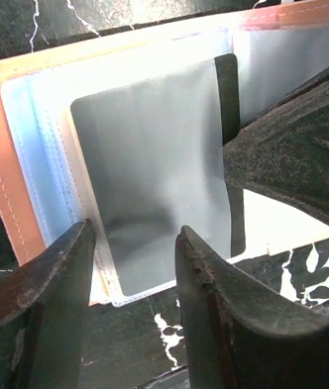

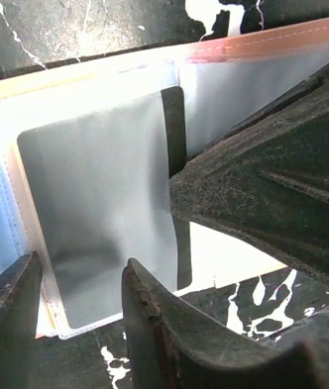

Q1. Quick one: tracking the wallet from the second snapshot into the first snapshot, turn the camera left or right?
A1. Right

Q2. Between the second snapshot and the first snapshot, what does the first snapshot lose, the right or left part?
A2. Right

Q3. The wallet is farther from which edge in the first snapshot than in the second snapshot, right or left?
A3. Left

